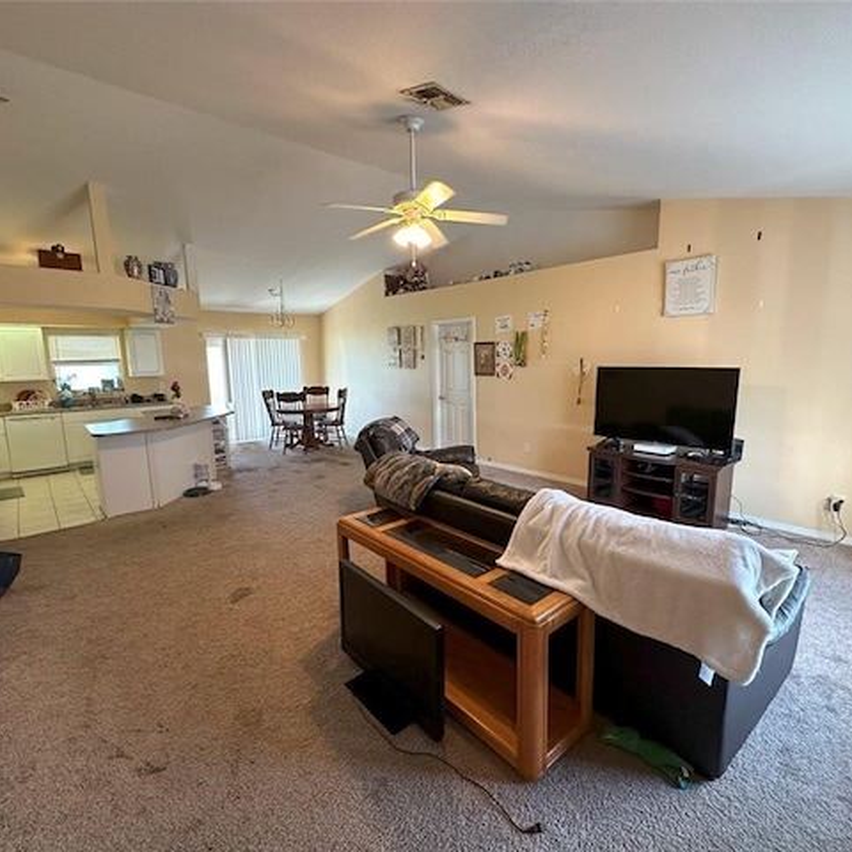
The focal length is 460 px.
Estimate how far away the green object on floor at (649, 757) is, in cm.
163.8
